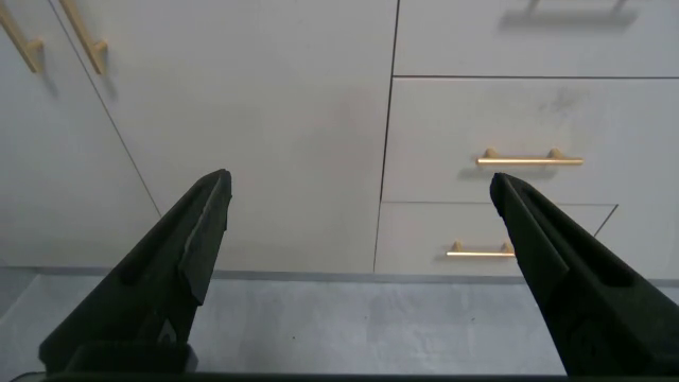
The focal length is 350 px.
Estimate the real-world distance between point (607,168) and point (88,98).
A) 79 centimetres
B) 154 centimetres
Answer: A) 79 centimetres
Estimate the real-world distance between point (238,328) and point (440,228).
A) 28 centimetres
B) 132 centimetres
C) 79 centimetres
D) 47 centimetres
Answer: D) 47 centimetres
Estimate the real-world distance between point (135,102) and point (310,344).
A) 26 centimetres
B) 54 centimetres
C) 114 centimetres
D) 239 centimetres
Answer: B) 54 centimetres
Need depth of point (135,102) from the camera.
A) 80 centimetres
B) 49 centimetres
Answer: B) 49 centimetres
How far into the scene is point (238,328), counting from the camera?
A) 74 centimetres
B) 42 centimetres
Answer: A) 74 centimetres
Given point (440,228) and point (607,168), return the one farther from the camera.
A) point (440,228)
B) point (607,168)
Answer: A) point (440,228)
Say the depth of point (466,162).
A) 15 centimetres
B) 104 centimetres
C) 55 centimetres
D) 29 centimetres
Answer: C) 55 centimetres
